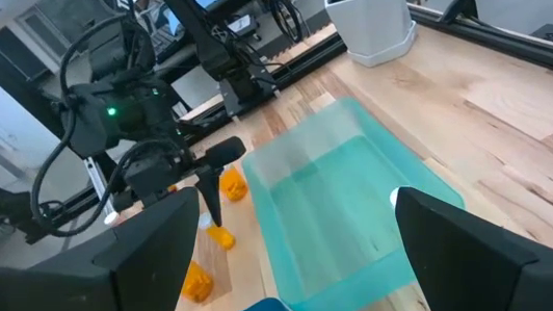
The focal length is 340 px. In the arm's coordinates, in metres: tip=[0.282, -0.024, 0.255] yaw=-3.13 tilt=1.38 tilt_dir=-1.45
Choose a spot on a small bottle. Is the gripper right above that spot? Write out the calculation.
Small bottle: pixel (216, 232)
Spot straight below the gripper: below the image
Gap right in the image ~ -0.209 m
Gap up in the image ~ 0.249 m
Image right, in the arm's axes = (cos(yaw), sin(yaw)) = (cos(-3.13), sin(-3.13)) = (-1.000, -0.012)
Image up, in the arm's axes = (-sin(yaw), cos(yaw)) = (0.012, -1.000)
Move = gap right * image right + gap up * image up = -0.209 * (-1.000, -0.012) + 0.249 * (0.012, -1.000) = (0.212, -0.246) m
Target = tip + move = (0.282, -0.024) + (0.212, -0.246) = (0.494, -0.270) m
Length of the move = sqrt(0.212**2 + (-0.246)**2) = 0.325 m
Lined up (within 0.02 m)? 0.325 >= 0.02, so no
